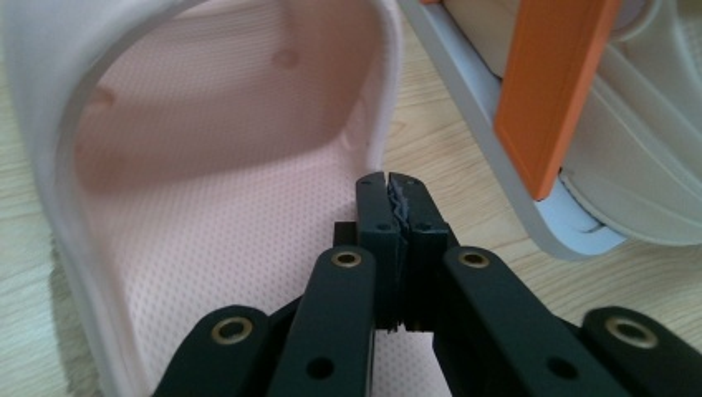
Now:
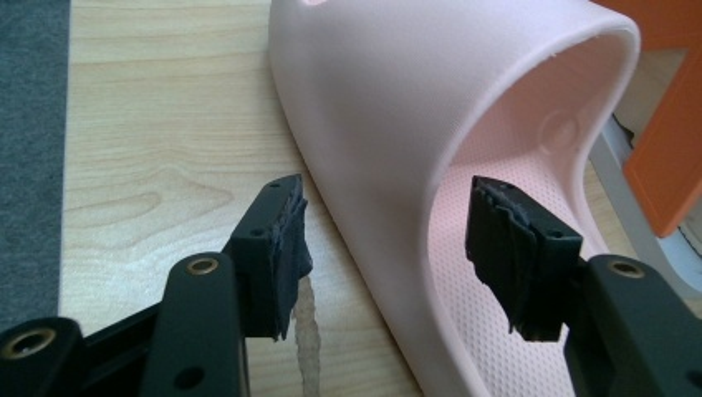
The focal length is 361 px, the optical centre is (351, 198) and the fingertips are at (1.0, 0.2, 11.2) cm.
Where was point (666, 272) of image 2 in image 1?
[546, 239]
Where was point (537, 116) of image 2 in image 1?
[329, 94]
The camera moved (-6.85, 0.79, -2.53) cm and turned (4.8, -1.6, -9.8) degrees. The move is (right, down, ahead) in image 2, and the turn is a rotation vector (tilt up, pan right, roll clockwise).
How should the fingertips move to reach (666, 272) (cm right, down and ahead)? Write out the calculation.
Same point in image 1: (546, 239)
Lens distortion: small
Without the rotation = (546, 239) rotated by (-4.8, 1.6, 9.8) degrees = (550, 306)
Parallax in x = 550 - 666 = -116 px
Pixels from centre = 550 - 351 = 199 px
Depth = (focal length × move right - pixels from centre × move ahead) / parallax = (361 × (-6.85) - 199 × (-2.53)) / (-116) = (-2472.85 - (-503.47)) / (-116) = -1969.38 / (-116) = 17.0 cm
Right of the camera ≈ 15.0 cm
Down from the camera ≈ 3.5 cm
From the fingertips = (right, down, depth) - fingertips = (15.0, 3.5, 17.0) - (1.0, 0.2, 11.2) = (14.0, 3.3, 5.8) cm
Between the fingers? no
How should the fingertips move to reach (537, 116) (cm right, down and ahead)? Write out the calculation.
Same point in image 1: (329, 94)
Lens distortion: small
Without the rotation = (329, 94) rotated by (-4.8, 1.6, 9.8) degrees = (354, 125)
Parallax in x = 354 - 537 = -183 px
Pixels from centre = 354 - 351 = 3 px
Depth = (focal length × move right - pixels from centre × move ahead) / parallax = (361 × (-6.85) - 3 × (-2.53)) / (-183) = (-2472.85 - (-7.59)) / (-183) = -2465.26 / (-183) = 13.5 cm
Right of the camera = (x - centre x) × depth / focal length = (537 - 351) × 13.5 / 361 = 7.0 cm
Down from the camera = (y - centre y) × depth / focal length = (116 - 198) × 13.5 / 361 = -3.1 cm
From the fingertips = (right, down, depth) - fingertips = (7.0, -3.1, 13.5) - (1.0, 0.2, 11.2) = (6.0, -3.3, 2.3) cm
Between the fingers? no
